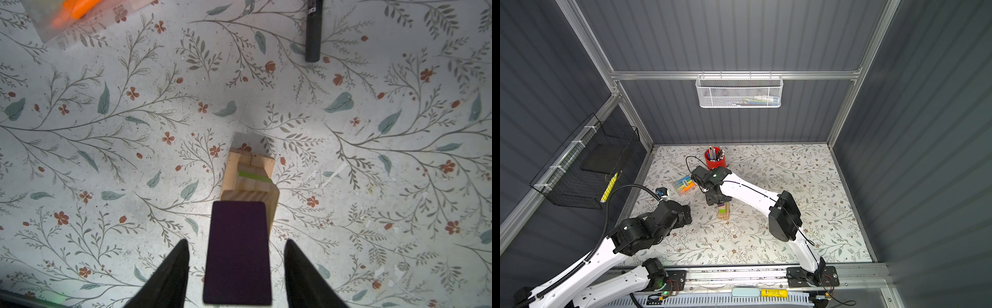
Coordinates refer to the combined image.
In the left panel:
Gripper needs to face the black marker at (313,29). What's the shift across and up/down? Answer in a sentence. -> The alignment correction needed for the black marker at (313,29) in the tool frame is 81 mm to the right and 112 mm up.
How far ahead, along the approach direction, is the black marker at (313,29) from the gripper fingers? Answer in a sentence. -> To be level with the black marker at (313,29), the gripper must still advance 147 mm.
